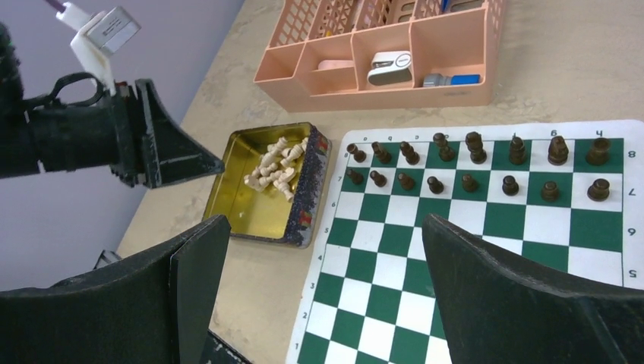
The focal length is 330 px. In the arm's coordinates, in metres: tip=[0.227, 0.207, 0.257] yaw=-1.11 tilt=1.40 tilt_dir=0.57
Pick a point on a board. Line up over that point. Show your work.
Board: pixel (367, 321)
Where the gripper would land: (452, 296)
Offset right in the picture ≈ -0.096 m
Offset up in the picture ≈ -0.020 m
Picture right, in the arm's axes = (cos(yaw), sin(yaw)) = (cos(-1.11), sin(-1.11)) = (0.445, -0.896)
Picture up, in the arm's axes = (-sin(yaw), cos(yaw)) = (0.896, 0.445)
Move = offset right * picture right + offset up * picture up = -0.096 * (0.445, -0.896) + (-0.020) * (0.896, 0.445) = (-0.061, 0.077) m
New position = tip + move = (0.227, 0.207) + (-0.061, 0.077) = (0.166, 0.284) m
Distance to move = sqrt((-0.061)^2 + 0.077^2) = 0.098 m
Lined up to begin with (within 0.02 m)? 0.098 >= 0.02, so no
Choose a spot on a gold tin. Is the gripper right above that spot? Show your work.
Gold tin: pixel (266, 219)
Where the gripper would land: (452, 296)
Offset right in the picture ≈ -0.250 m
Offset up in the picture ≈ 0.131 m
Picture right, in the arm's axes = (cos(yaw), sin(yaw)) = (cos(-1.11), sin(-1.11)) = (0.445, -0.896)
Picture up, in the arm's axes = (-sin(yaw), cos(yaw)) = (0.896, 0.445)
Move = offset right * picture right + offset up * picture up = -0.250 * (0.445, -0.896) + 0.131 * (0.896, 0.445) = (0.006, 0.282) m
New position = tip + move = (0.227, 0.207) + (0.006, 0.282) = (0.233, 0.489) m
Distance to move = sqrt(0.006^2 + 0.282^2) = 0.282 m
Lined up (within 0.02 m)? 0.282 >= 0.02, so no
